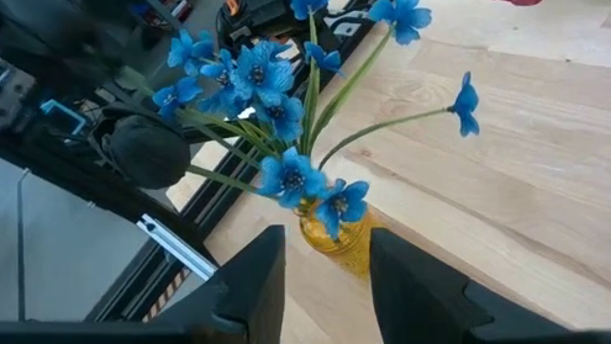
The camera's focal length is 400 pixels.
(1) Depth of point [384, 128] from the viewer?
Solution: From the viewpoint of this photo, point [384, 128] is 51.2 centimetres away.
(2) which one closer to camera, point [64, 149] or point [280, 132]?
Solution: Weighing point [64, 149] against point [280, 132] for camera distance, the nearer is point [280, 132].
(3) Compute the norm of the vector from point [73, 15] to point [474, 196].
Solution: Measured point to point, point [73, 15] and point [474, 196] are 36.6 centimetres apart.
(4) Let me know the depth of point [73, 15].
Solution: In this image, the depth of point [73, 15] is roughly 22.6 centimetres.
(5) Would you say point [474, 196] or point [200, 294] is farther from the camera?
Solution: Of point [474, 196] and point [200, 294], the more distant from the viewpoint is point [474, 196].
